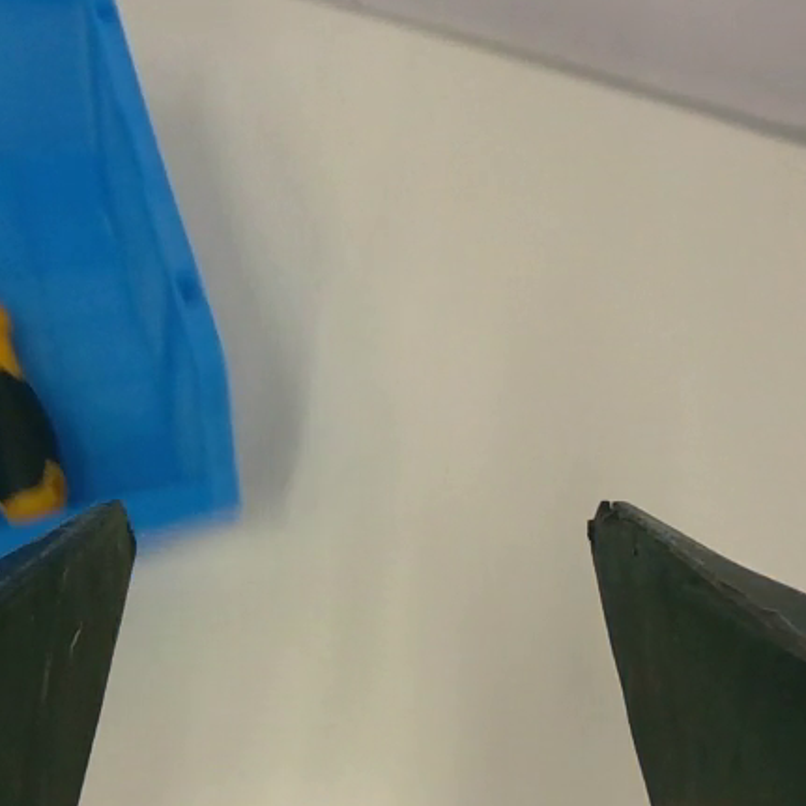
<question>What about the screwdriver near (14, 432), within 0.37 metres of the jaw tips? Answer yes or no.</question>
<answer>yes</answer>
